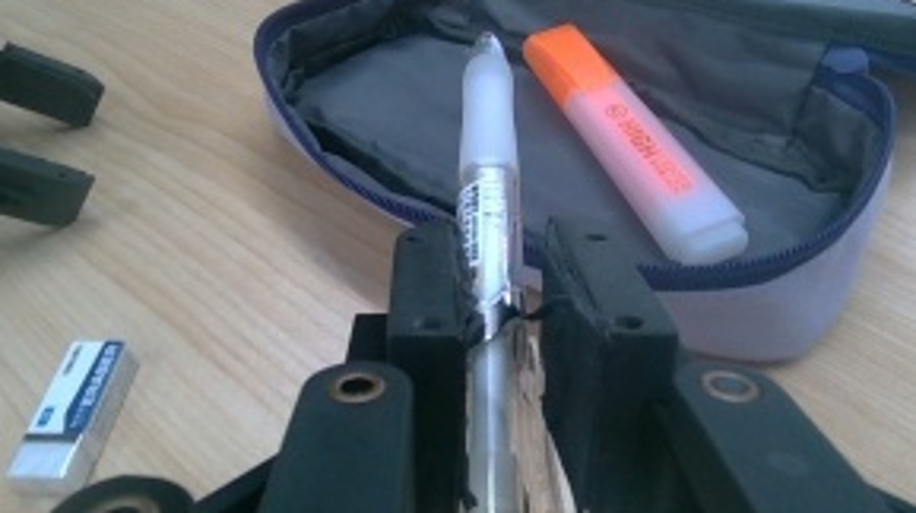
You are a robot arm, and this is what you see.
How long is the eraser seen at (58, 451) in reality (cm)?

4.5

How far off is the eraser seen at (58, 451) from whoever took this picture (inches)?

7.2

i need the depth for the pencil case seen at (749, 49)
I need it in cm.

24.7

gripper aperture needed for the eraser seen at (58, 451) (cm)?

2.0

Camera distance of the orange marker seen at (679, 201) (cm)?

21.1

